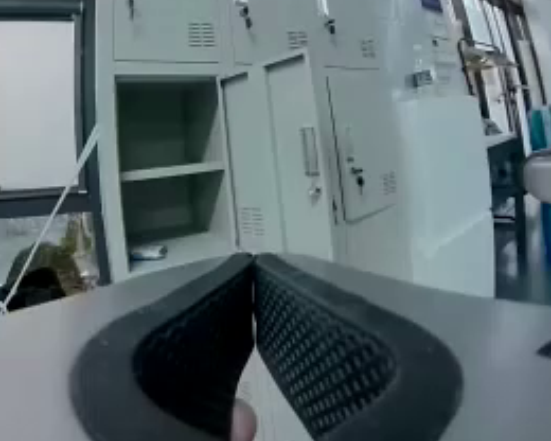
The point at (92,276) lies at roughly 133.9 cm from the camera.
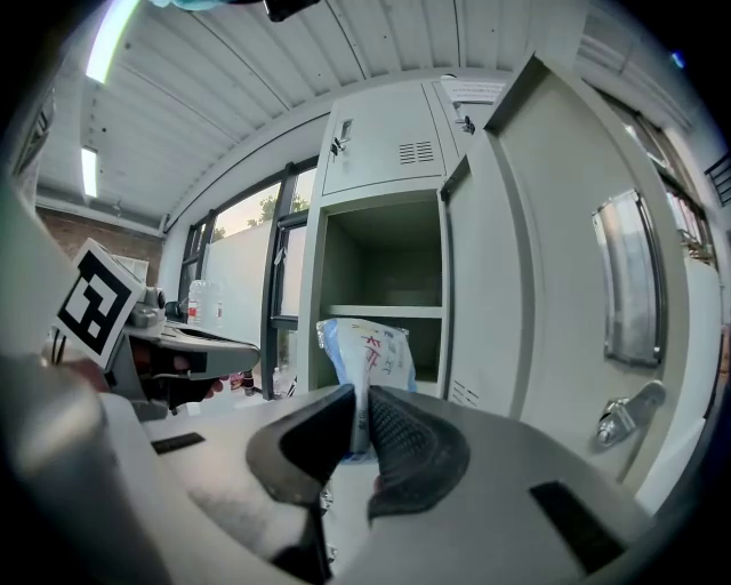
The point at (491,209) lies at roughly 14.5 cm from the camera.
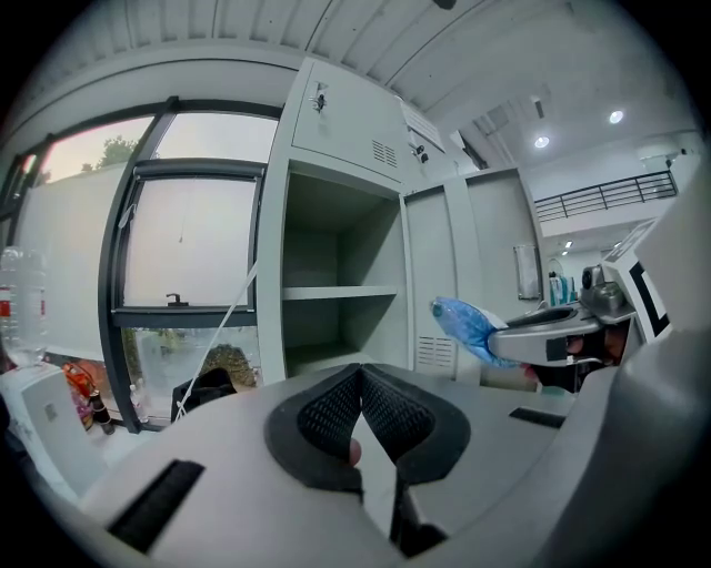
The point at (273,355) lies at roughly 19.7 cm from the camera.
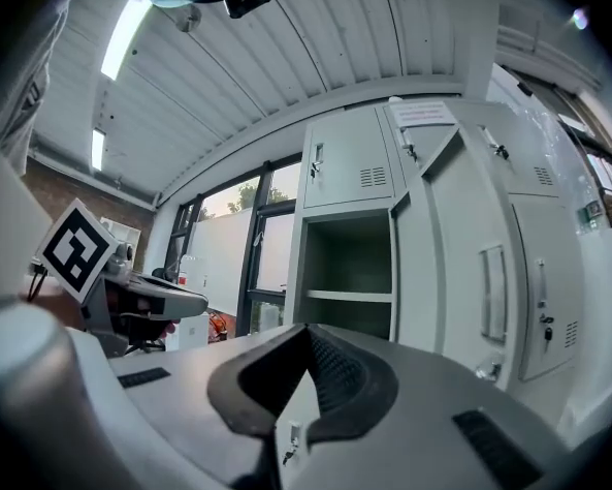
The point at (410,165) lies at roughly 34.6 cm from the camera.
